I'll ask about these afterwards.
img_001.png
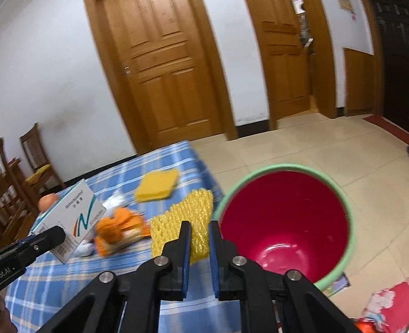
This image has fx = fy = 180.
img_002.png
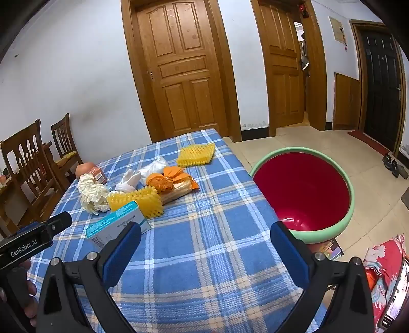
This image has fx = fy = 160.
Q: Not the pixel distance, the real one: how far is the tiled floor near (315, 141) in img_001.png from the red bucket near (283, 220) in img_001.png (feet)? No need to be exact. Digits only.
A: 4
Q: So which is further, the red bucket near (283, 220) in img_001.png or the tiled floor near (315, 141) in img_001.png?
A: tiled floor
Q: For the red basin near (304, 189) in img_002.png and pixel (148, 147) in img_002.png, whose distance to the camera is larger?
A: pixel (148, 147) in img_002.png
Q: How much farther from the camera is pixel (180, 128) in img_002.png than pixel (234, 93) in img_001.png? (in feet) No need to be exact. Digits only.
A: 1
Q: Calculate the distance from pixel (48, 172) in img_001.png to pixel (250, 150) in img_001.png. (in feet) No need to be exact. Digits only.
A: 7
